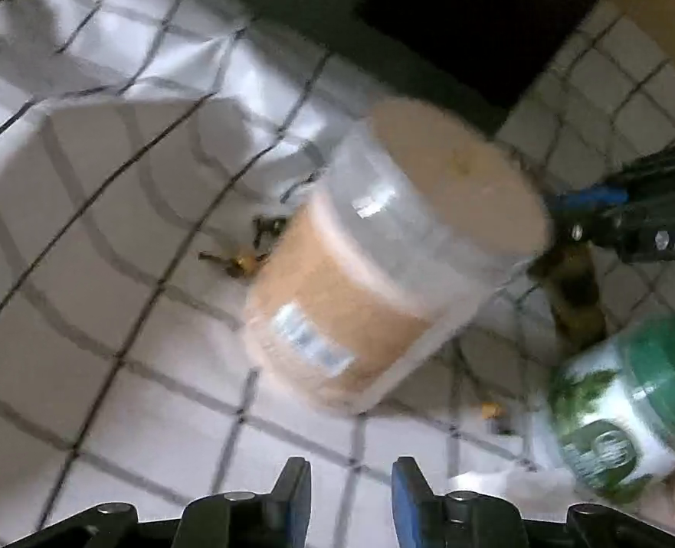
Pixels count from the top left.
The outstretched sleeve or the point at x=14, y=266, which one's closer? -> no outstretched sleeve in view
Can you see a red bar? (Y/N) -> N
